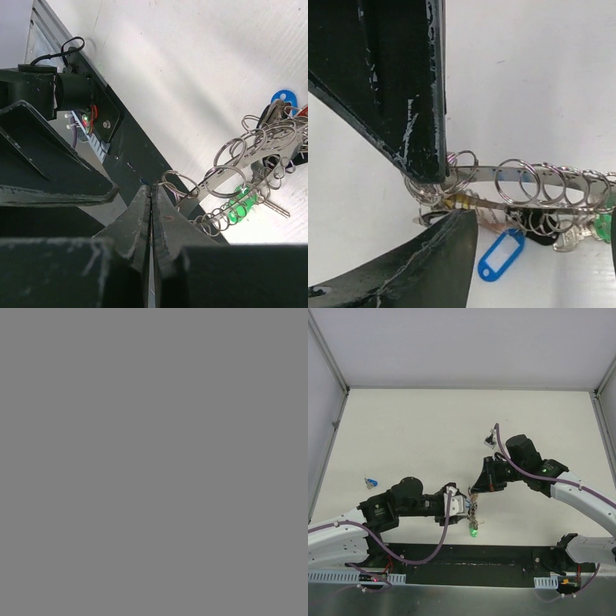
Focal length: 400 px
Q: The blue tag at (500, 256) is how far from the camera, in mm?
A: 316mm
Q: How far is pixel (411, 203) from where the picture was taken, in mm?
A: 370mm
Q: Is the distance from the camera to pixel (418, 302) smaller than the distance from the camera to pixel (333, 71)?
A: yes
